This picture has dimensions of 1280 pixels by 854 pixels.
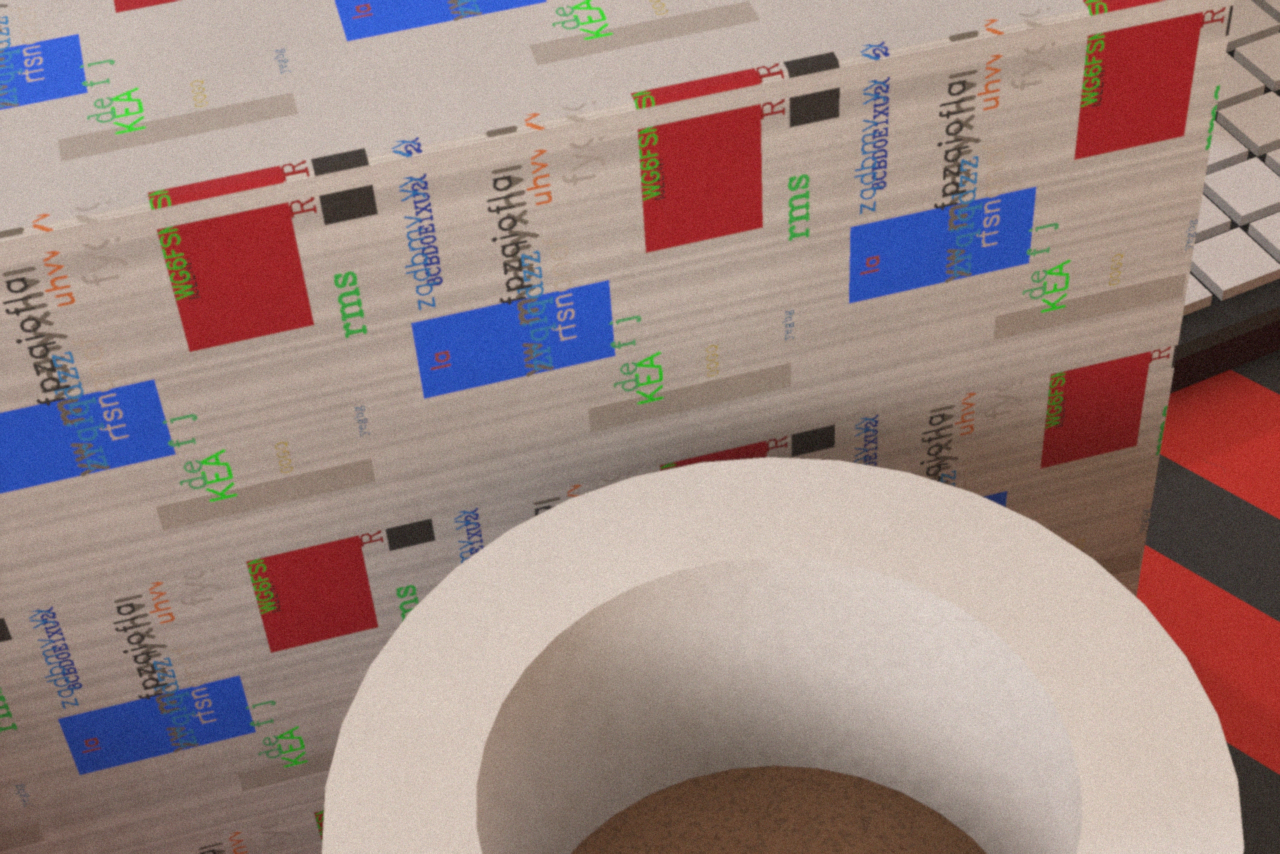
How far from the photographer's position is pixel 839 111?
0.299m

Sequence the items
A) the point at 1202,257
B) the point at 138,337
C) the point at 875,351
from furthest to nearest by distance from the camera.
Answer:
the point at 1202,257
the point at 875,351
the point at 138,337

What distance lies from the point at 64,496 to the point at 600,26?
10.0cm

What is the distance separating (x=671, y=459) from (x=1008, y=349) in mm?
55

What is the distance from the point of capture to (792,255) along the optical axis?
314 millimetres

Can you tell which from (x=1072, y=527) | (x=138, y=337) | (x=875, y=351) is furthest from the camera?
(x=1072, y=527)

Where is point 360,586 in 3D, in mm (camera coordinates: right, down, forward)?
(-43, 25, 338)

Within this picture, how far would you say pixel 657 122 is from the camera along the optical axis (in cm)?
29.2

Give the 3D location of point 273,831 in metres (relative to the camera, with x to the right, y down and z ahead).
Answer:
(-0.063, 0.069, 0.373)

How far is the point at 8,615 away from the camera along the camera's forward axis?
0.322m

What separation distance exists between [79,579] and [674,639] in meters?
0.088

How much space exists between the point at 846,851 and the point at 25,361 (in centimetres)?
13.7

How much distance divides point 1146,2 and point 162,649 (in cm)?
17.4

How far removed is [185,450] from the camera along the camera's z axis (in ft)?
1.014

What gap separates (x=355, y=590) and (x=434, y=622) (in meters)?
0.044

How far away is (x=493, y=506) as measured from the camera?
33.3cm

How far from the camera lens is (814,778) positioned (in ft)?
1.096

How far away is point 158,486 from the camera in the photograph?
12.29 inches

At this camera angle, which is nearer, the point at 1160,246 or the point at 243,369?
the point at 243,369

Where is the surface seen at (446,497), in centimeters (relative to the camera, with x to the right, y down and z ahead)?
(-2.9, 1.1, 32.9)

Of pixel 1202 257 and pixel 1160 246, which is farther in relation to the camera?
pixel 1202 257

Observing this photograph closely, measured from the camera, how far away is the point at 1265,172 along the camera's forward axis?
1.678ft
